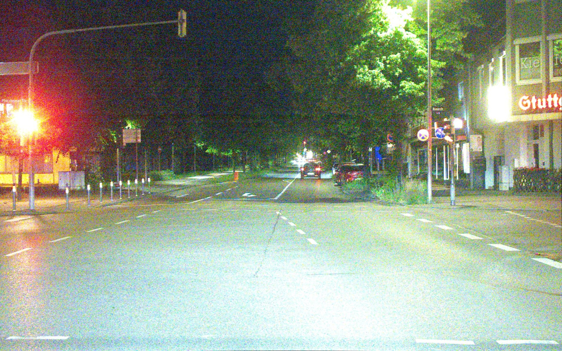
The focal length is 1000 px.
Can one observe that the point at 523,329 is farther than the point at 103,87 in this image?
No

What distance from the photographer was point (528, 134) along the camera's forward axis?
152ft

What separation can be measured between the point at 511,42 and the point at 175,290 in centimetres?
3460

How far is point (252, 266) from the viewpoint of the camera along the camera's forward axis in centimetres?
1450

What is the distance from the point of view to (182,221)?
25.8m

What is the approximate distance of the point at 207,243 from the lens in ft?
62.0

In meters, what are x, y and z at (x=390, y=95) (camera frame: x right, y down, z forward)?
(4.45, -3.05, 40.18)

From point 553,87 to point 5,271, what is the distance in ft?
97.6

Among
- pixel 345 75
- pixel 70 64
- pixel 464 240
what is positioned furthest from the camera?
pixel 70 64

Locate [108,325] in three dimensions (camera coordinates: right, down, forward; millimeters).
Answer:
(-1580, 1414, 9274)

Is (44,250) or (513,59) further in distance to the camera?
(513,59)

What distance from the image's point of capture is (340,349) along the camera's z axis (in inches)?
317

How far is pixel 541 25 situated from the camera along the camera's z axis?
131ft

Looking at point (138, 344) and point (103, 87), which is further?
point (103, 87)

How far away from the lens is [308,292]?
1178cm

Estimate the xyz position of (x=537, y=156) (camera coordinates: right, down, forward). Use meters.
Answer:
(11.90, -0.71, 46.24)

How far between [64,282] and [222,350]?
5.02m

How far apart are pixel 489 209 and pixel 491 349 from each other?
2396 cm

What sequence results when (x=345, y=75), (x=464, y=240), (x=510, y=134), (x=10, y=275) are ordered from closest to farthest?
(x=10, y=275) < (x=464, y=240) < (x=345, y=75) < (x=510, y=134)

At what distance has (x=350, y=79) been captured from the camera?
134ft

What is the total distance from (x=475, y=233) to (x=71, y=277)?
37.4 feet

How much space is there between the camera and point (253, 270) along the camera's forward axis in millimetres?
14069

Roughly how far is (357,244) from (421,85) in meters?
21.1
